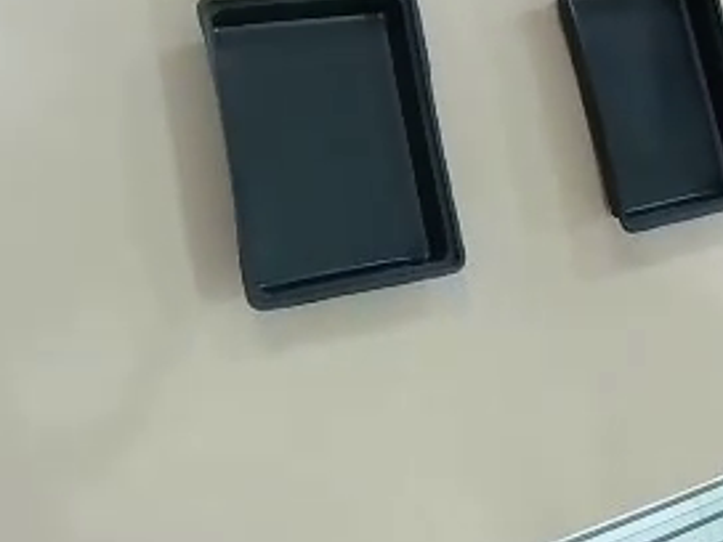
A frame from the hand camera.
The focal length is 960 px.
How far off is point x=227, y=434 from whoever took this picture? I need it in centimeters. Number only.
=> 57
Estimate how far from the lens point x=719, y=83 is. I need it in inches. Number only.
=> 27
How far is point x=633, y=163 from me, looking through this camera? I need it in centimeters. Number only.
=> 67
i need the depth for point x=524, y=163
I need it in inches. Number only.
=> 25
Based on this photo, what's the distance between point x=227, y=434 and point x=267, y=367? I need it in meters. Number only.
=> 0.05
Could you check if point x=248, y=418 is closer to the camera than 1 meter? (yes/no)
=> Yes
